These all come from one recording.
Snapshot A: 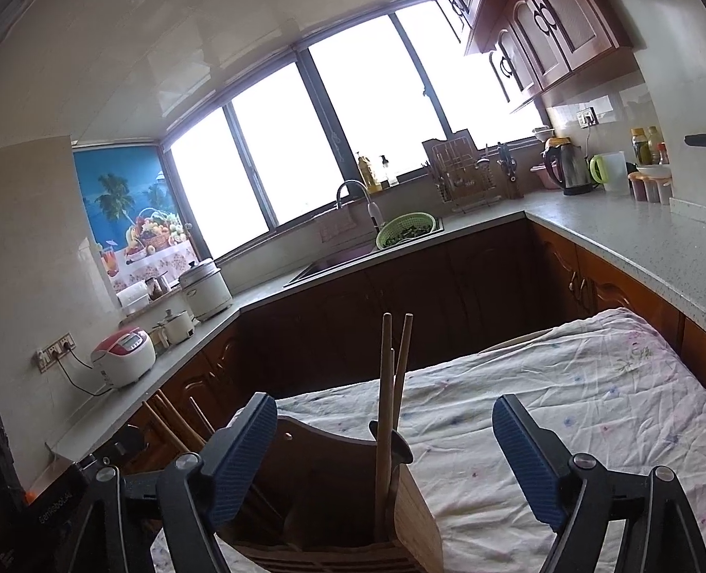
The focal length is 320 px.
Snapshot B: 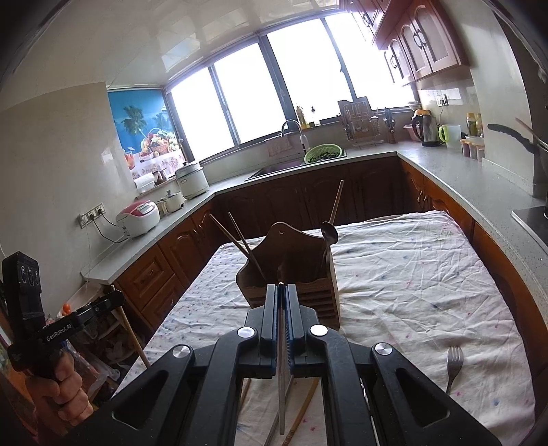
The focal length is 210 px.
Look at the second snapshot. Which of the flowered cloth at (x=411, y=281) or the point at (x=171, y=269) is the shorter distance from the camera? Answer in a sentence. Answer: The flowered cloth at (x=411, y=281) is nearer the lens.
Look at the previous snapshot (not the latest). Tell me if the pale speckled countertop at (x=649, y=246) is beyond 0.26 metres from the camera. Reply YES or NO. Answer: YES
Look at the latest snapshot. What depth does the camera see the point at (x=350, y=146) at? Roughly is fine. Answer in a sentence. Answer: The depth is 1.7 metres.
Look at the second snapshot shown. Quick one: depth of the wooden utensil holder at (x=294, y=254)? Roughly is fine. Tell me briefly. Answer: Close to 0.3 metres.
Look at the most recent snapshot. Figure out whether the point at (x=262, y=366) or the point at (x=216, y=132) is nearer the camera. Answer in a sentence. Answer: The point at (x=262, y=366) sits closer.
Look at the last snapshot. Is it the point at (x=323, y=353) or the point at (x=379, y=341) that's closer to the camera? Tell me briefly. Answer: The point at (x=323, y=353), it seems.
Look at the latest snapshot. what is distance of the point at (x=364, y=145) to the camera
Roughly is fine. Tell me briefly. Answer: Around 1.5 metres.
